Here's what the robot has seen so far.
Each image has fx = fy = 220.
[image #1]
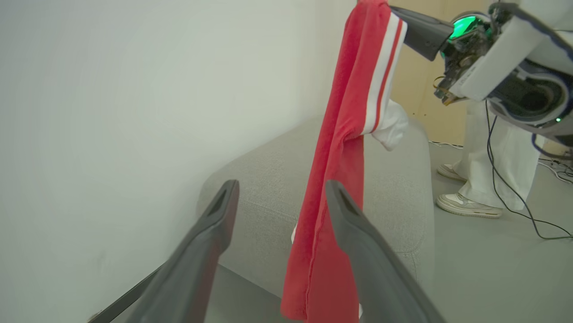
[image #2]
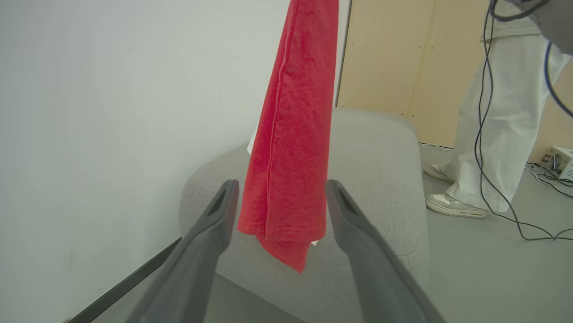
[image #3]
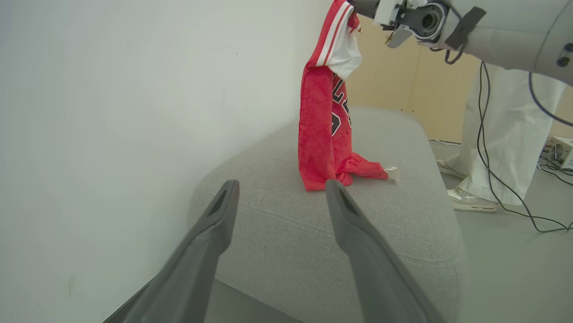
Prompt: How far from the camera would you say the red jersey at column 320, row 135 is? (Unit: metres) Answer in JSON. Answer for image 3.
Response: {"result_m": 0.369}

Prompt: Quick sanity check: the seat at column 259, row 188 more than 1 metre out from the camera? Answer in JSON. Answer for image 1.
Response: {"result": false}

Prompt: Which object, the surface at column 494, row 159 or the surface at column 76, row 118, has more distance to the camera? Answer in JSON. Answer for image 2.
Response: {"result": "surface at column 494, row 159"}

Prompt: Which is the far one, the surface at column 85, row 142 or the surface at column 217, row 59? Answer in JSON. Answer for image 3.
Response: {"result": "surface at column 217, row 59"}

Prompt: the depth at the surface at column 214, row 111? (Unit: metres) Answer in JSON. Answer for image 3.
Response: {"result_m": 0.618}

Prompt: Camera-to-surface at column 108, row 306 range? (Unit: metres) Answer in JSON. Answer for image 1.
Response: {"result_m": 0.519}

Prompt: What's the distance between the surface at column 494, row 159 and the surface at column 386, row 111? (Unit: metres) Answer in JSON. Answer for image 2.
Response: {"result_m": 1.123}

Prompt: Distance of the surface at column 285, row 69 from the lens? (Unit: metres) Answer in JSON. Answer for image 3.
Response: {"result_m": 0.927}

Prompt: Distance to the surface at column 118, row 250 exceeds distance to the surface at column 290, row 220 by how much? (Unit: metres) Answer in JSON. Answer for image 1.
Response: {"result_m": 0.091}

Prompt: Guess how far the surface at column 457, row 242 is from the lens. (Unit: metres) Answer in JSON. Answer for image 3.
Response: {"result_m": 0.325}

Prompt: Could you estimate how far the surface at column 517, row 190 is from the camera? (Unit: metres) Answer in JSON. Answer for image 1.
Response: {"result_m": 0.772}

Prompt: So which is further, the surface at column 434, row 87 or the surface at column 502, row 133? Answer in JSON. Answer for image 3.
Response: {"result": "surface at column 434, row 87"}

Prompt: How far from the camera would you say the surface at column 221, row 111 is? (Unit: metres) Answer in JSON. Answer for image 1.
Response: {"result_m": 0.694}

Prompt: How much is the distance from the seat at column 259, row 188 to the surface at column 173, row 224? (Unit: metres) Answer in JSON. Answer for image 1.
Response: {"result_m": 0.343}

